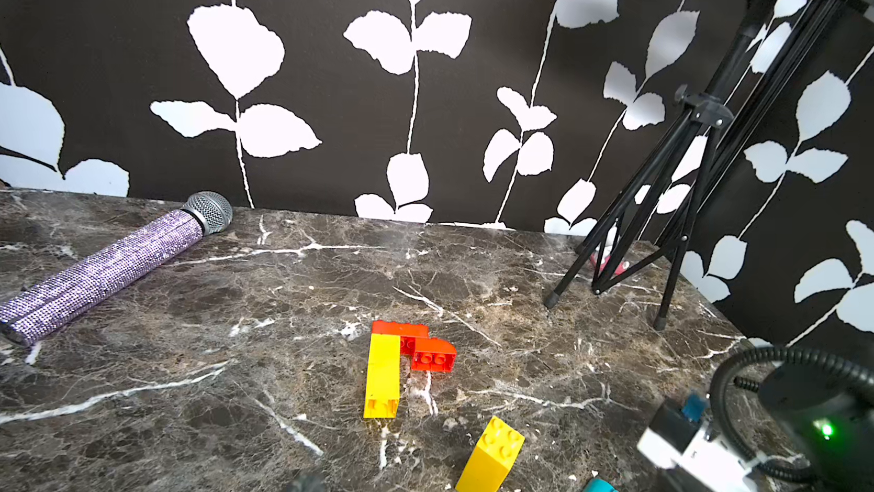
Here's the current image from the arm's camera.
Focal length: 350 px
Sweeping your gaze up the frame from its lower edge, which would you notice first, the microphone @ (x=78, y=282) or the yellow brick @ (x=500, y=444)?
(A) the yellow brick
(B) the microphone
A
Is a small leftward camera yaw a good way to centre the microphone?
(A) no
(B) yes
B
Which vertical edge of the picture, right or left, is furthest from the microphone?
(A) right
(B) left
A
